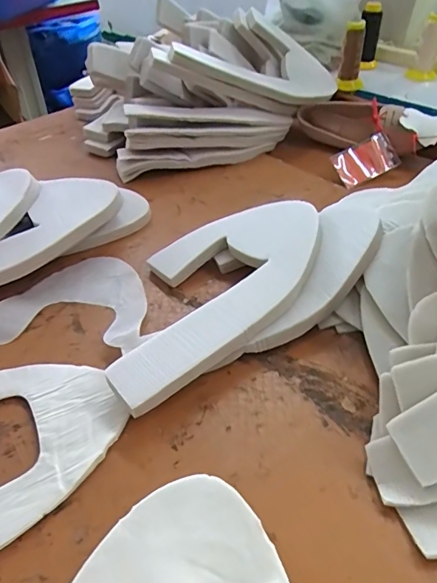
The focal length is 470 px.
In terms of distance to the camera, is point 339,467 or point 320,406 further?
point 320,406

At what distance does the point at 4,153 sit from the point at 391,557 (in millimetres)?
877

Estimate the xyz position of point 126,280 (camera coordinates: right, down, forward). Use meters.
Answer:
(-0.117, -0.014, 0.594)

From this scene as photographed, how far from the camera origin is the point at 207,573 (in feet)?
1.071

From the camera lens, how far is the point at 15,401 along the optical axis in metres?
0.461

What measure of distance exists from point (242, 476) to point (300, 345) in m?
0.164

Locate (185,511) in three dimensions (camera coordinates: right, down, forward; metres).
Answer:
(-0.025, 0.169, 0.358)

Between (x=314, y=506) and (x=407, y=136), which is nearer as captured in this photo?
(x=314, y=506)

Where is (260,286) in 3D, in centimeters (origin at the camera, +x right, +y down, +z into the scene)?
(4.6, -0.5, 51.2)

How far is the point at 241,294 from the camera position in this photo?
0.510 metres

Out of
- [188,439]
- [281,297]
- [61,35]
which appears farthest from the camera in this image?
[61,35]

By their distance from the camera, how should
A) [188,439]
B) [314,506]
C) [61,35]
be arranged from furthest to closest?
[61,35] → [188,439] → [314,506]

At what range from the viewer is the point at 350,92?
2.935 ft

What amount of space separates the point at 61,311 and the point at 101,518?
10.07 inches

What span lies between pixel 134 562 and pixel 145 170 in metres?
0.594

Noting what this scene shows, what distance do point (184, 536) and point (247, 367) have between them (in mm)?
186

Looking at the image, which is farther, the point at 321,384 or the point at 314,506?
the point at 321,384

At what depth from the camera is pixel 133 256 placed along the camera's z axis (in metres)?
0.630

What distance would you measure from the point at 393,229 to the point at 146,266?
305 millimetres

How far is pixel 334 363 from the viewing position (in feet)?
1.611

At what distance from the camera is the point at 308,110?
0.875 metres

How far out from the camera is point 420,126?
31.02 inches

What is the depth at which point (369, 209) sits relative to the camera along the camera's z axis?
596mm
